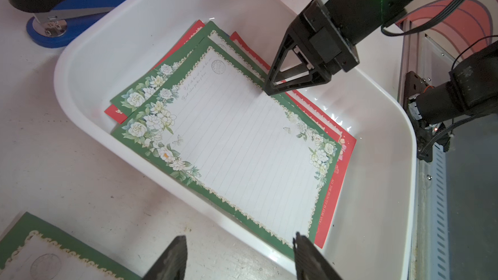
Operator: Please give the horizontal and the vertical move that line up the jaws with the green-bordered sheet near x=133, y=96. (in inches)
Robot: Left: 4.7 inches / up: 1.3 inches
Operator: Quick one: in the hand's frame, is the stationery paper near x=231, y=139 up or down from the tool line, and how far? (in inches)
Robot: Down: 0.8 inches
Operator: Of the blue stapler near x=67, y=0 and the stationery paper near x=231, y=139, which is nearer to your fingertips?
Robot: The stationery paper
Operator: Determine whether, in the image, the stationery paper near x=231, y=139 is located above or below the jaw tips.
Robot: Above
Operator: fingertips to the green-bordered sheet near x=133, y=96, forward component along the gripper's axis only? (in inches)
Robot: 5.9 inches
